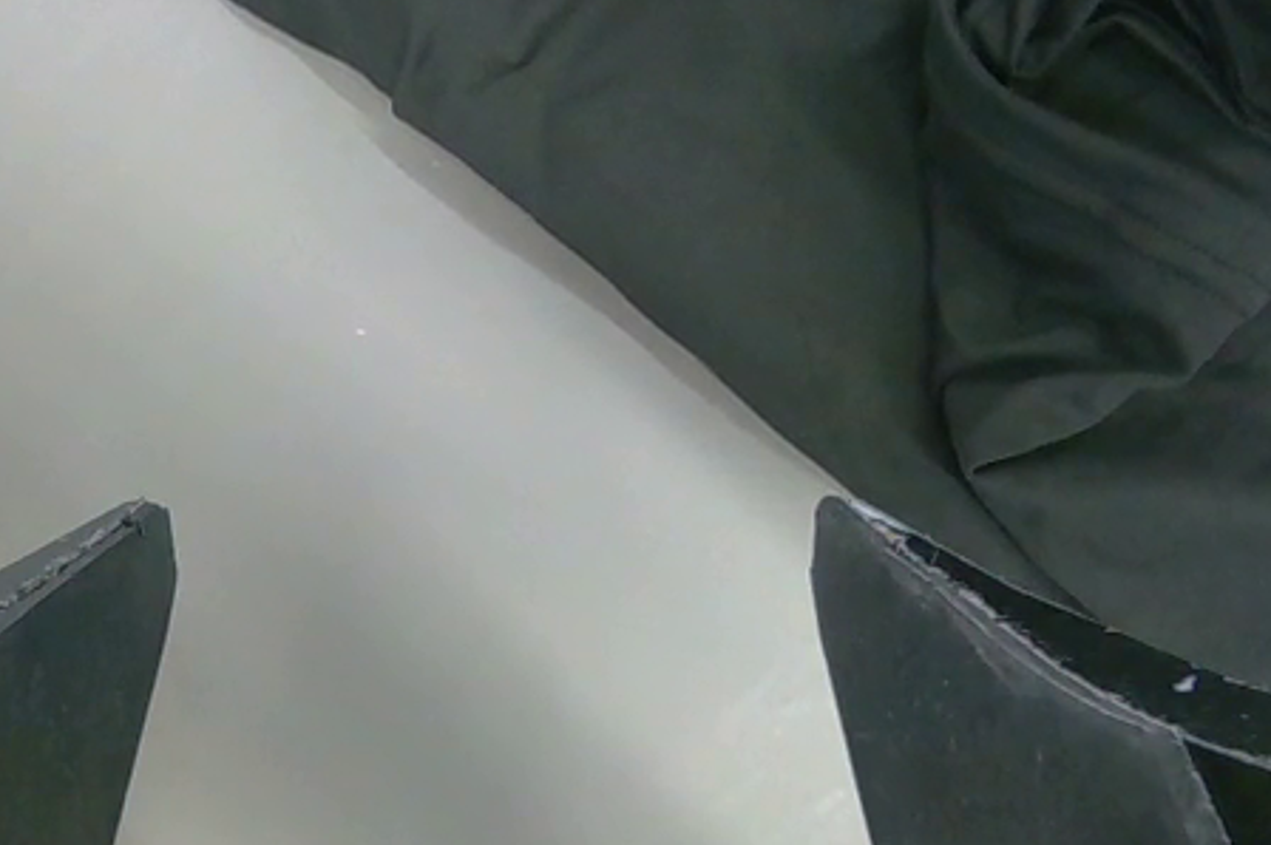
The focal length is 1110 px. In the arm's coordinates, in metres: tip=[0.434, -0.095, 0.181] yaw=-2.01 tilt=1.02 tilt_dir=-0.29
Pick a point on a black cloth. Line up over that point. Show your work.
Black cloth: at (923, 43)
Spot straight below the gripper: (627, 531)
Gap right in the image ≈ 0.079 m
Gap up in the image ≈ 0.121 m
Image right, in the arm's axes = (cos(yaw), sin(yaw)) = (cos(-2.01), sin(-2.01)) = (-0.425, -0.905)
Image up, in the arm's axes = (-sin(yaw), cos(yaw)) = (0.905, -0.425)
Move = gap right × image right + gap up × image up = 0.079 × (-0.425, -0.905) + 0.121 × (0.905, -0.425) = (0.076, -0.123) m
Goal = tip + move = (0.434, -0.095) + (0.076, -0.123) = (0.510, -0.218) m
Length of the move = √(0.076² + (-0.123)²) = 0.145 m
Lined up before the move (within 0.02 m)? 0.145 ≥ 0.02, so no
